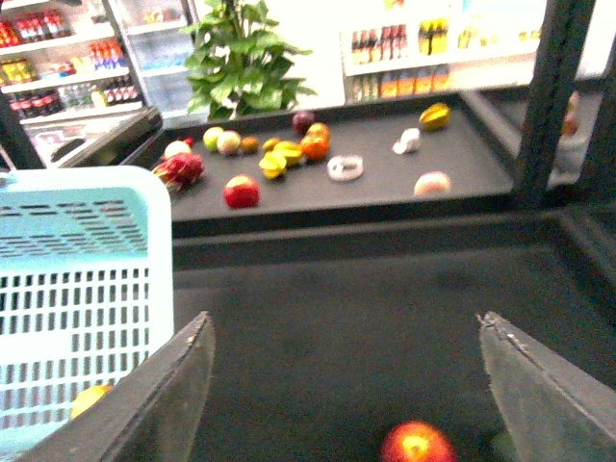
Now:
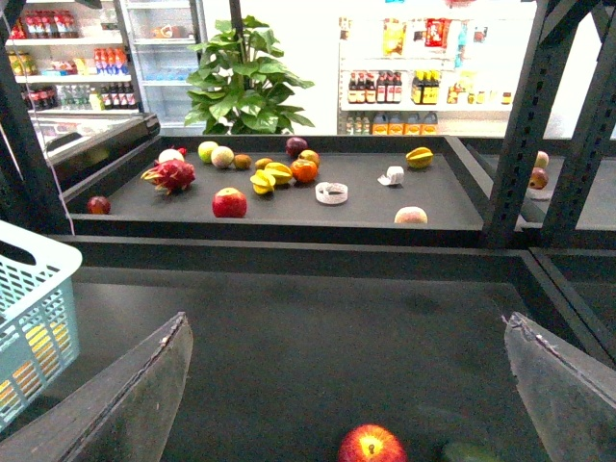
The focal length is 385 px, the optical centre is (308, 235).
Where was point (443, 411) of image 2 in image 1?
[487, 395]
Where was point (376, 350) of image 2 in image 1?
[410, 335]
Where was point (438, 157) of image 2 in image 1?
[455, 114]
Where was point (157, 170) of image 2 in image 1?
[164, 167]
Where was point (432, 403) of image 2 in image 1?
[475, 388]
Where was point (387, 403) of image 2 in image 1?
[427, 392]
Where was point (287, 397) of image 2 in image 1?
[322, 394]
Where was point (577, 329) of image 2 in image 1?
out of view
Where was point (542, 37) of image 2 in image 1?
out of view
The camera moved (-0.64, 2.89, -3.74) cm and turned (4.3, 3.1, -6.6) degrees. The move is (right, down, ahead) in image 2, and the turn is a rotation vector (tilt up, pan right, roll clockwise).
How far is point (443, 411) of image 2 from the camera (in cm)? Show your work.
Match in image 1: (487, 395)
Lens distortion: small
Corrected for the turn = (487, 395) rotated by (-4.3, -3.1, 6.6) degrees = (447, 445)
Disparity in y = 445 - 411 = 34 px
Pixels from centre = 445 - 235 = 210 px
Depth = (focal length * move down - pixels from centre * move ahead) / disparity = (385 * 2.89 - 210 * (-3.74)) / 34 = (1112.65 - (-785.4)) / 34 = 1898.05 / 34 = 55.8 cm
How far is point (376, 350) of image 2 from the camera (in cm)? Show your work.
Match in image 1: (410, 335)
Lens distortion: small
Corrected for the turn = (410, 335) rotated by (-4.3, -3.1, 6.6) degrees = (376, 375)
Disparity in y = 375 - 350 = 25 px
Pixels from centre = 375 - 235 = 140 px
Depth = (focal length * move down - pixels from centre * move ahead) / disparity = (385 * 2.89 - 140 * (-3.74)) / 25 = (1112.65 - (-523.6)) / 25 = 1636.25 / 25 = 65.5 cm
